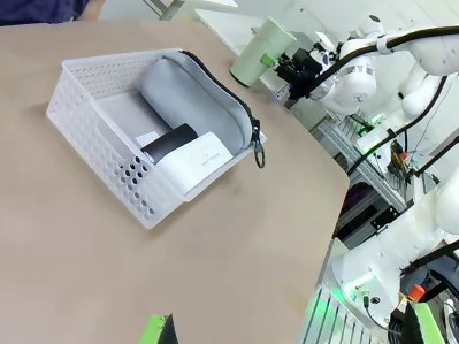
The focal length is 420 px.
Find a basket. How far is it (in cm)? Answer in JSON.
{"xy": [98, 108], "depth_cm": 41.7}
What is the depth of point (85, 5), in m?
0.65
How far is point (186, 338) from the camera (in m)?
0.41
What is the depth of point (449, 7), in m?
2.50
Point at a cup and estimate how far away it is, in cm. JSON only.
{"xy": [272, 41], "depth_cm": 91.2}
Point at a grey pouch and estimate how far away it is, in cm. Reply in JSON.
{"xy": [180, 88], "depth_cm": 61.1}
